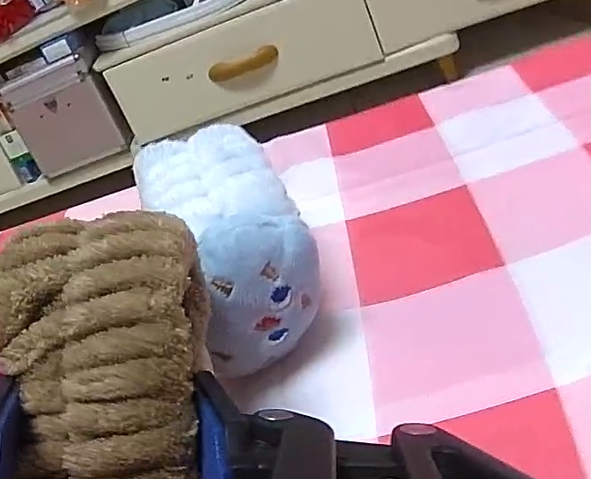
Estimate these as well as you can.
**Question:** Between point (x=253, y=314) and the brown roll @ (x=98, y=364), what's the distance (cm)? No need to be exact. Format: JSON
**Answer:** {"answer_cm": 9}

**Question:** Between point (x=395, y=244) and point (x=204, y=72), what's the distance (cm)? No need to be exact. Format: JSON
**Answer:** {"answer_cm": 108}

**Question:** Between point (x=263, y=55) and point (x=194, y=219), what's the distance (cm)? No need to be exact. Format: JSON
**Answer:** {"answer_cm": 110}

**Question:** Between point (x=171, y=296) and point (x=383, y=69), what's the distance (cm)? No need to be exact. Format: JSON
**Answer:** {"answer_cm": 124}

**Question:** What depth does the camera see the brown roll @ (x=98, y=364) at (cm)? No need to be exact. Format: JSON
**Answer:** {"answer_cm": 11}

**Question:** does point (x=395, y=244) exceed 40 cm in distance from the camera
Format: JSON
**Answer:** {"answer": false}

